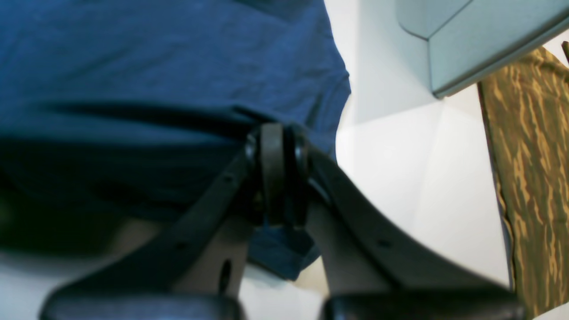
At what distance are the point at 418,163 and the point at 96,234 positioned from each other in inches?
13.19

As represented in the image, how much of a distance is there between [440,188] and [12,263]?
41.2 centimetres

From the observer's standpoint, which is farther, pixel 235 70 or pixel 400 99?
pixel 400 99

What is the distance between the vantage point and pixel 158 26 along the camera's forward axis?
0.244m

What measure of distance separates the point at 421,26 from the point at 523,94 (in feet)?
0.800

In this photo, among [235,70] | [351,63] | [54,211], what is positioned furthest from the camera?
[351,63]

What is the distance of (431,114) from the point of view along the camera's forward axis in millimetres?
340

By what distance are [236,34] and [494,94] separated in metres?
0.429

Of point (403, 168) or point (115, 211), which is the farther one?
point (403, 168)

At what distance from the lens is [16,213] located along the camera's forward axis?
16.5 cm

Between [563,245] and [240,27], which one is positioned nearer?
[240,27]

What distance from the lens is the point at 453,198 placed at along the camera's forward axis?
312 millimetres

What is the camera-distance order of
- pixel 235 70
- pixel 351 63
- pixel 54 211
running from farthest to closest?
pixel 351 63 → pixel 235 70 → pixel 54 211

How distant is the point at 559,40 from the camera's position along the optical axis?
57.0cm

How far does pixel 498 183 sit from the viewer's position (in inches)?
13.70

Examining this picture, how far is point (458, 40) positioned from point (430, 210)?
23.3 cm

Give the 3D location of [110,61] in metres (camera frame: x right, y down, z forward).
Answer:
(-0.159, -0.090, 0.220)

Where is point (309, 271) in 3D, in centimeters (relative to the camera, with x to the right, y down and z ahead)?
(2.3, 10.3, 22.6)

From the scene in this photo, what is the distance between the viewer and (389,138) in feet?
0.993

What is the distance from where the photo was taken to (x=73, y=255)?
0.560ft

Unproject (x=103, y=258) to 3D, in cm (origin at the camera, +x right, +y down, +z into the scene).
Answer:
(-12.7, 6.9, 17.0)

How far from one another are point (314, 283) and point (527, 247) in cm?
32.7

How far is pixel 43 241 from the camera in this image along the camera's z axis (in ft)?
0.558
